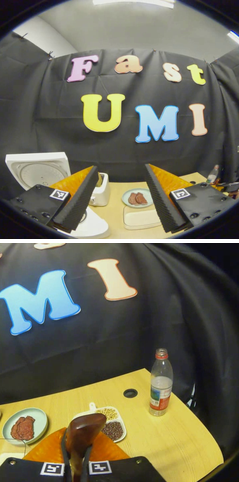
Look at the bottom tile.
* **estimated depth of the wooden spoon at x=82, y=435:** 0.078 m
* **point x=95, y=376 depth from viewpoint:** 0.625 m
* **Euclidean point x=55, y=309–the wooden spoon at x=82, y=435:** 0.562 m
* **distance point x=138, y=291 to point x=87, y=373:** 0.535 m
